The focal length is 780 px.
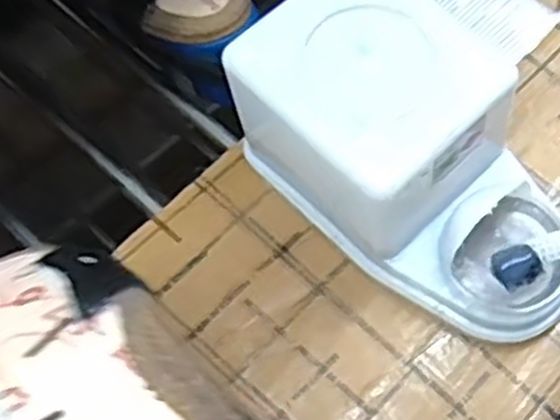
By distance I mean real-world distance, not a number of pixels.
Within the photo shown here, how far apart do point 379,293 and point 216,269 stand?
0.291 feet

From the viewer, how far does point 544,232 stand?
392 mm

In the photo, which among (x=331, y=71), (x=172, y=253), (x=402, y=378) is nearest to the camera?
(x=331, y=71)

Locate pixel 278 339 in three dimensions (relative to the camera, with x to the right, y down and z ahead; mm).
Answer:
(0, 68, 417)

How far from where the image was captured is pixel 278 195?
446mm

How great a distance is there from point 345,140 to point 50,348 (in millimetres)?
149

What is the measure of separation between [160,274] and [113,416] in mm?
196

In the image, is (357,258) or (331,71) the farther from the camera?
(357,258)

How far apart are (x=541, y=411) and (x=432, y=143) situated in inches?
6.07

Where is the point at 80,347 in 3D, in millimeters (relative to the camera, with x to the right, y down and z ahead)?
(-60, 43, 260)

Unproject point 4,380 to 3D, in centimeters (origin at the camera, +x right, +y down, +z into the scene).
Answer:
(-8.1, 5.1, 25.6)

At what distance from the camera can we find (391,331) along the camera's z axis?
16.14 inches

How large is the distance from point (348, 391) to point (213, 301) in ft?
0.284

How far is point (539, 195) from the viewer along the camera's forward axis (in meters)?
0.394

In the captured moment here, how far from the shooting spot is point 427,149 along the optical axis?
33.9 cm

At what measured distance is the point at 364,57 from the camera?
0.356 m

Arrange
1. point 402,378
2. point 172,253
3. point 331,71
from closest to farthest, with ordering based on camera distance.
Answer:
1. point 331,71
2. point 402,378
3. point 172,253

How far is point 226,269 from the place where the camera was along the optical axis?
17.18 inches

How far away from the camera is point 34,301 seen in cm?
28.8

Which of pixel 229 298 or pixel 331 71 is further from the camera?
pixel 229 298

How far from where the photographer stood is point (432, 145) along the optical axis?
0.339 meters

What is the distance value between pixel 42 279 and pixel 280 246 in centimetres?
16.2
